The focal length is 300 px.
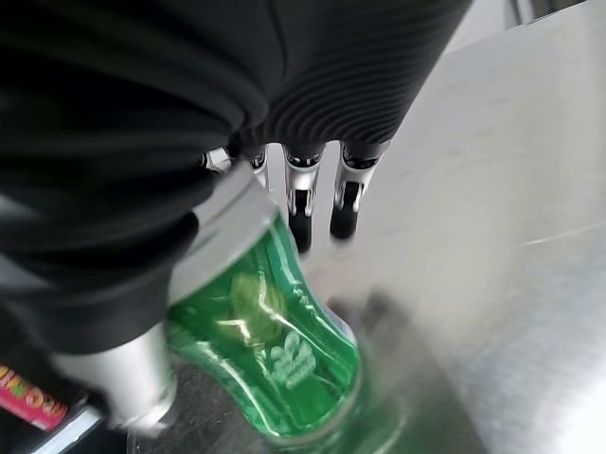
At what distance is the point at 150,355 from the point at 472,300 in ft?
0.465

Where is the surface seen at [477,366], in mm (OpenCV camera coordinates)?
(77, 51, 122)

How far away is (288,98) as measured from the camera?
67mm

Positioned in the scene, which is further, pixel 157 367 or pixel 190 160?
pixel 157 367

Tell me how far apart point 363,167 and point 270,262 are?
88 millimetres

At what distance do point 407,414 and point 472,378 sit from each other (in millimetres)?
30

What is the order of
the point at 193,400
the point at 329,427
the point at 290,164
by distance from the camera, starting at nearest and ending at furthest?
the point at 329,427, the point at 290,164, the point at 193,400

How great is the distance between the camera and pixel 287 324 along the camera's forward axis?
8.6cm

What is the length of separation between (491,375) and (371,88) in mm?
117

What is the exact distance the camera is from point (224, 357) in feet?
0.267

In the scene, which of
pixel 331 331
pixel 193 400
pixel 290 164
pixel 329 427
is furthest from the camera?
pixel 193 400

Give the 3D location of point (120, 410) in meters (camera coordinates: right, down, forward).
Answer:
(-0.039, 0.039, 0.069)

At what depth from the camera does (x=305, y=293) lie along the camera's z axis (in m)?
0.089

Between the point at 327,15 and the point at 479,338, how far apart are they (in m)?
0.137

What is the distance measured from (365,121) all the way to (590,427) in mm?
117

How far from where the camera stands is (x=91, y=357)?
0.211 feet

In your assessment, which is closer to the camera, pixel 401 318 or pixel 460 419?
pixel 460 419

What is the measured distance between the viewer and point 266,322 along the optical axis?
0.084 metres

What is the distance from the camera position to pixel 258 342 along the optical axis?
0.275ft

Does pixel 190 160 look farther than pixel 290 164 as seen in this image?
No

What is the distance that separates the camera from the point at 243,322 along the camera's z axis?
0.082 m

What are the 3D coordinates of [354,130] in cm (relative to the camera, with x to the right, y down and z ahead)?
(1.8, -3.1, 8.2)

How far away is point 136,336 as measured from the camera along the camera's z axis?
65 mm
